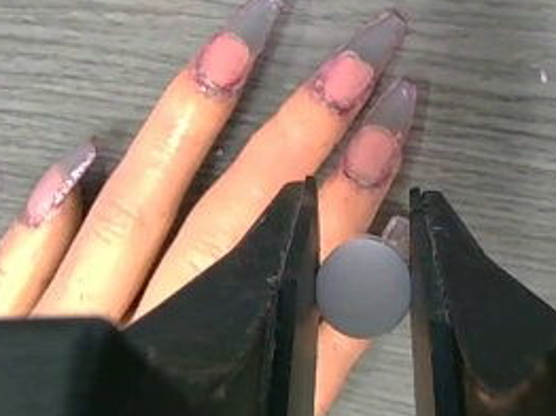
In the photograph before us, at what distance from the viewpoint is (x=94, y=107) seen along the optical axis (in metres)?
0.204

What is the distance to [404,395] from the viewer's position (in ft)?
0.650

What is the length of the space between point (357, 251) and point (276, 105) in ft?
0.248

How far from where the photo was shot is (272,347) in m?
0.083

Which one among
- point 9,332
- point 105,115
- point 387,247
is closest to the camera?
point 9,332

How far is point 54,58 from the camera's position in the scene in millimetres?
204

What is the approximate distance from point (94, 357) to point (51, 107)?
0.588 feet

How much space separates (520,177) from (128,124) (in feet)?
0.303

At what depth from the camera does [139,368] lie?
4.2cm

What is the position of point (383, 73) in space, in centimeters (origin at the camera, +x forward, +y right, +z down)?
(17.4, 2.2, -2.9)

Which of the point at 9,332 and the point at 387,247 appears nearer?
the point at 9,332

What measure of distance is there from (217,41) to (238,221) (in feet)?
0.122

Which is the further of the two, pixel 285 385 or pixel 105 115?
pixel 105 115

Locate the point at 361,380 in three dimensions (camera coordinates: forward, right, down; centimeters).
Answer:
(20.0, 2.0, 4.0)

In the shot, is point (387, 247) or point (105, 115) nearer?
point (387, 247)

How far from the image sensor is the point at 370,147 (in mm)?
171

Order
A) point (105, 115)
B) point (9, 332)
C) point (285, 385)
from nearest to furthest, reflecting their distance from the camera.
point (9, 332)
point (285, 385)
point (105, 115)

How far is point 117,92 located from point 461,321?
0.134 meters

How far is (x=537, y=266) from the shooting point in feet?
0.578

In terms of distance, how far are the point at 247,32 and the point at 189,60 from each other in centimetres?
2.5

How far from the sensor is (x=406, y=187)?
0.595 ft

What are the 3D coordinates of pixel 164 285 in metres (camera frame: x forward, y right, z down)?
(0.182, -0.023, 0.016)

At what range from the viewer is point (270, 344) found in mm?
83
